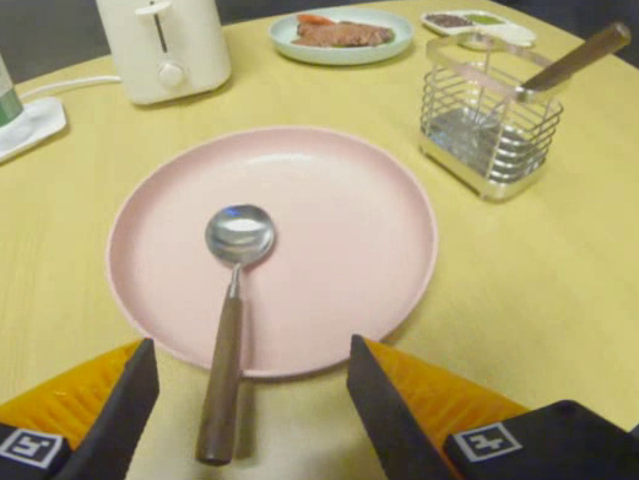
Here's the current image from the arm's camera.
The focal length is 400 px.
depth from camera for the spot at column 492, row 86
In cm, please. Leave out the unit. 22.4
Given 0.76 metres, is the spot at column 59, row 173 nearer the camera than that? yes
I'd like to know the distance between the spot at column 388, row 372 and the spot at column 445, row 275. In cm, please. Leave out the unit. 14.1
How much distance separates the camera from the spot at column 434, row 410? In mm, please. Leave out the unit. 103
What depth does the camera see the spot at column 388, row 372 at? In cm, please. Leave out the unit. 12.8
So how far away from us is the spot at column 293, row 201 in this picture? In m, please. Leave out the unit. 0.298
